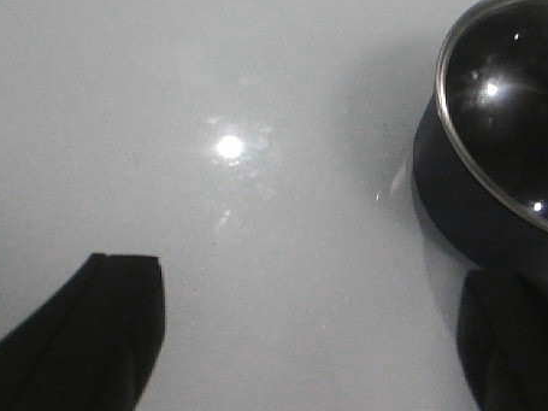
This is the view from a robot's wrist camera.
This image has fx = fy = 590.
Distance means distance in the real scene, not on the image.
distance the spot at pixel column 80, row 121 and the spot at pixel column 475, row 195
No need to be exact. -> From the spot at pixel column 80, row 121 to the spot at pixel column 475, row 195 it is 0.26 meters.
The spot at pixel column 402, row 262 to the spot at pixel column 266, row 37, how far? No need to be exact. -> The real-world distance between the spot at pixel column 402, row 262 and the spot at pixel column 266, row 37 is approximately 0.19 meters.
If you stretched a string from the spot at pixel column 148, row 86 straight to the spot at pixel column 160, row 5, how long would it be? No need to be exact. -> The Euclidean distance from the spot at pixel column 148, row 86 to the spot at pixel column 160, row 5 measures 0.07 meters.
